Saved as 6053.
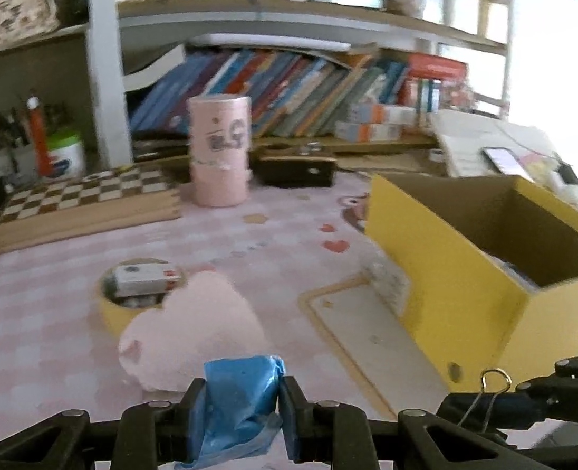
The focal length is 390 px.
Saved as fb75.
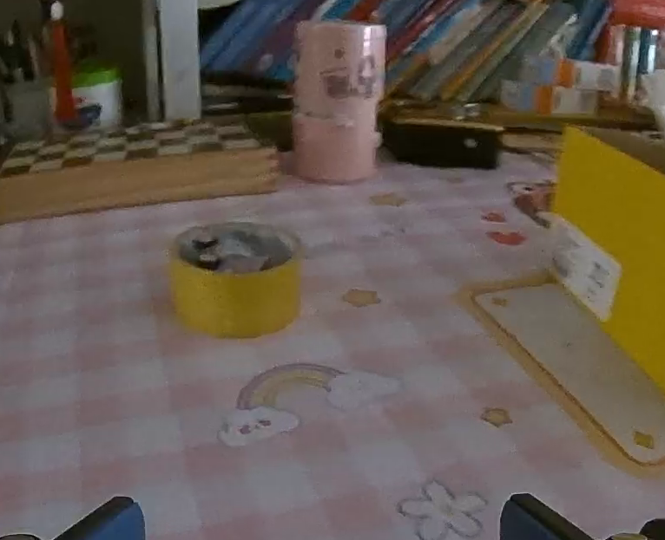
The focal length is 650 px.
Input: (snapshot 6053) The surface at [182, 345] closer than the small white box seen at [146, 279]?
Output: yes
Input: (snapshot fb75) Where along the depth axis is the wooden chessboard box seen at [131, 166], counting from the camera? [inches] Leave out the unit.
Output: 23.2
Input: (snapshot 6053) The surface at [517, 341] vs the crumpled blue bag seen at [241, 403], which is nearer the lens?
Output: crumpled blue bag seen at [241, 403]
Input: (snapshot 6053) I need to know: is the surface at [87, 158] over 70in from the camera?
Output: no
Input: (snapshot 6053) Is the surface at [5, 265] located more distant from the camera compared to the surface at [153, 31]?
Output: no
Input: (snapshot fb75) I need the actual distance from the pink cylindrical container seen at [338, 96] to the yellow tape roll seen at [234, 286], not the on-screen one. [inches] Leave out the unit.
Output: 12.4
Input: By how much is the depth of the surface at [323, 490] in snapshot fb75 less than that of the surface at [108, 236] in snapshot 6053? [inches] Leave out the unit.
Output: 8.9
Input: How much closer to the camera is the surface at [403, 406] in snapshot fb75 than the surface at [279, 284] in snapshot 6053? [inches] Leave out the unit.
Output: 3.3
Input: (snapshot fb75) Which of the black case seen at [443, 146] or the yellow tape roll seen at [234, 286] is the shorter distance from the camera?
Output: yellow tape roll
